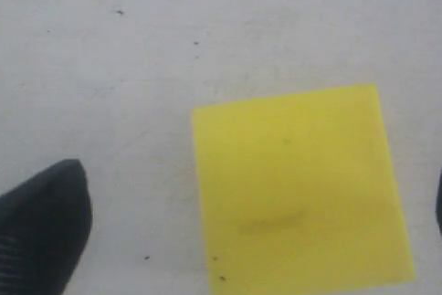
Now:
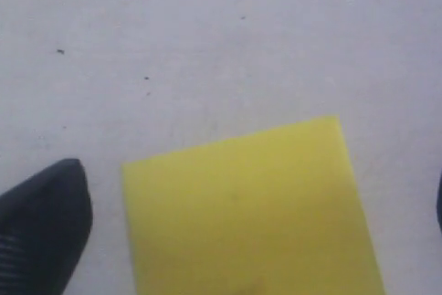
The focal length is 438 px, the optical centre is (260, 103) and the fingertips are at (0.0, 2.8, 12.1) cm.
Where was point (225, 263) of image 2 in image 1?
[276, 194]
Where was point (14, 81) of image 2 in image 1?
[76, 36]
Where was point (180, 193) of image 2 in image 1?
[239, 135]
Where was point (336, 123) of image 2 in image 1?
[374, 89]
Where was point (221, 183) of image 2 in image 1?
[275, 129]
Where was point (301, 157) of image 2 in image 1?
[343, 115]
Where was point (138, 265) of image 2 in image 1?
[203, 189]
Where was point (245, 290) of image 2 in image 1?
[291, 216]
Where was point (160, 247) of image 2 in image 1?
[222, 177]
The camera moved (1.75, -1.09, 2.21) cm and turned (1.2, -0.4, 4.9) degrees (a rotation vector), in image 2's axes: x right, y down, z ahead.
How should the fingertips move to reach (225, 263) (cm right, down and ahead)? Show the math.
Same point in image 1: (276, 194)
Lens distortion: small
Corrected for the turn = (276, 194) rotated by (-1.2, 0.4, -4.9) degrees = (287, 202)
Parallax in x = 287 - 225 = 62 px
Pixels from centre = 287 - 260 = 27 px
Depth = (focal length * move right - pixels from centre * move ahead) / parallax = (438 * 1.75 - 27 * 2.21) / 62 = (766.5 - 59.67) / 62 = 706.83 / 62 = 11.4 cm
Right of the camera = (x - centre x) * depth / focal length = (225 - 260) * 11.4 / 438 = -0.9 cm
Down from the camera = (y - centre y) * depth / focal length = (263 - 103) * 11.4 / 438 = 4.2 cm
From the fingertips = (right, down, depth) - fingertips = (-0.9, 4.2, 11.4) - (0.0, 2.8, 12.1) = (-0.9, 1.4, -0.7) cm
Between the fingers? yes
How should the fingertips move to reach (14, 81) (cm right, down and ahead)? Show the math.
Same point in image 1: (76, 36)
Lens distortion: small
Corrected for the turn = (76, 36) rotated by (-1.2, 0.4, -4.9) degrees = (75, 61)
Parallax in x = 75 - 14 = 61 px
Pixels from centre = 75 - 260 = -185 px
Depth = (focal length * move right - pixels from centre * move ahead) / parallax = (438 * 1.75 - (-185) * 2.21) / 61 = (766.5 - (-408.85)) / 61 = 1175.35 / 61 = 19.3 cm
Right of the camera ~ -10.7 cm
Down from the camera ~ -0.9 cm
From the fingertips = (right, down, depth) - fingertips = (-10.7, -0.9, 19.3) - (0.0, 2.8, 12.1) = (-10.7, -3.7, 7.2) cm
Between the fingers? no
